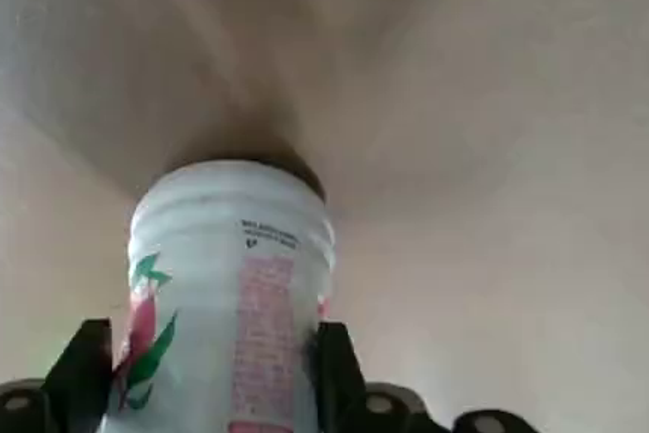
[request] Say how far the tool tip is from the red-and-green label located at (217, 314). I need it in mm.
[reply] Around 27 millimeters to the red-and-green label located at (217, 314).
